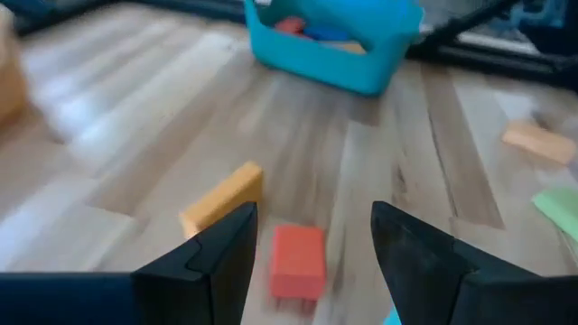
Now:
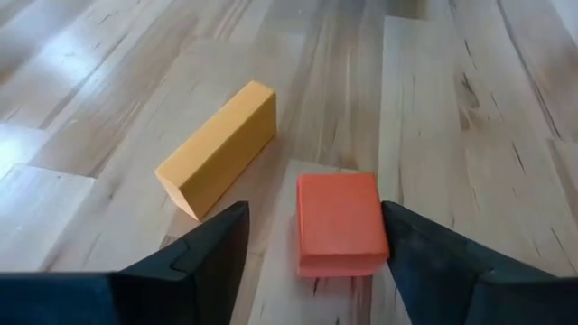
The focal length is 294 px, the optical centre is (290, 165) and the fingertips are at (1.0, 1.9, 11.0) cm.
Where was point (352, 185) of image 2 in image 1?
[311, 235]
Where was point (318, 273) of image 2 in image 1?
[284, 292]
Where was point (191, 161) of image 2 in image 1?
[206, 209]
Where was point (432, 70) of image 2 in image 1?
[377, 163]
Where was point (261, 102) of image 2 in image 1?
[253, 176]
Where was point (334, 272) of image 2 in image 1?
[295, 292]
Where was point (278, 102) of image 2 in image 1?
[265, 176]
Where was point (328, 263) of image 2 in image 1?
[292, 284]
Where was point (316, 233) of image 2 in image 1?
[285, 263]
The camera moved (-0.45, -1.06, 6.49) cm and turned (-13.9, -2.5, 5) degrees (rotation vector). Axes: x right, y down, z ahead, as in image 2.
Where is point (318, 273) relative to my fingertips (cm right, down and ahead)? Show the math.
Match in image 1: (284, 292)
Lens distortion: small
With the camera's turn undone = (284, 292) rotated by (13.9, 2.5, -5) degrees = (304, 214)
Shift in y = 214 - 273 = -59 px
Pixels from centre = 214 - 165 = 49 px
Depth = (focal length * move down - pixels from centre * move ahead) / shift = (294 * (-1.06) - 49 * 6.49) / (-59) = (-311.64 - 318.01) / (-59) = -629.65 / (-59) = 10.7 cm
Right of the camera = (x - centre x) * depth / focal length = (318 - 290) * 10.7 / 294 = 1.0 cm
Down from the camera = (y - centre y) * depth / focal length = (273 - 165) * 10.7 / 294 = 3.9 cm
From the fingertips = (right, down, depth) - fingertips = (1.0, 3.9, 10.7) - (1.0, 1.9, 11.0) = (0.0, 2.0, -0.3) cm
Would closing now pinch that exact spot? no
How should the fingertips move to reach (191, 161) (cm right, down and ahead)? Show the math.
Match in image 1: (206, 209)
Lens distortion: small
With the camera's turn undone = (206, 209) rotated by (13.9, 2.5, -5) degrees = (221, 144)
Shift in x = 221 - 191 = 30 px
Pixels from centre = 221 - 290 = -69 px
Depth = (focal length * move right - pixels from centre * move ahead) / shift = (294 * (-0.45) - (-69) * 6.49) / 30 = (-132.3 - (-447.81)) / 30 = 315.51 / 30 = 10.5 cm
Right of the camera = (x - centre x) * depth / focal length = (191 - 290) * 10.5 / 294 = -3.5 cm
Down from the camera = (y - centre y) * depth / focal length = (161 - 165) * 10.5 / 294 = -0.1 cm
From the fingertips = (right, down, depth) - fingertips = (-3.5, -0.1, 10.5) - (1.0, 1.9, 11.0) = (-4.5, -2.0, -0.5) cm
Would closing now pinch that exact spot? no
